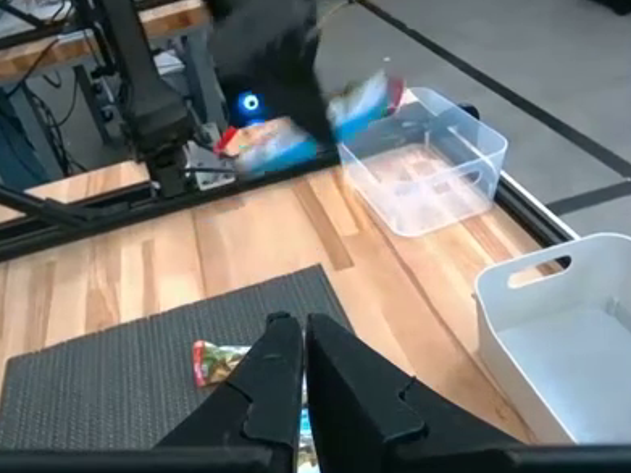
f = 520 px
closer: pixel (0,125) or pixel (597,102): Pixel (0,125)
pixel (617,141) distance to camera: 2.22 m
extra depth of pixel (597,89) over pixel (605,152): 0.40 m
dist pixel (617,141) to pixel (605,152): 0.10 m
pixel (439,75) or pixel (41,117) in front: Pixel (41,117)
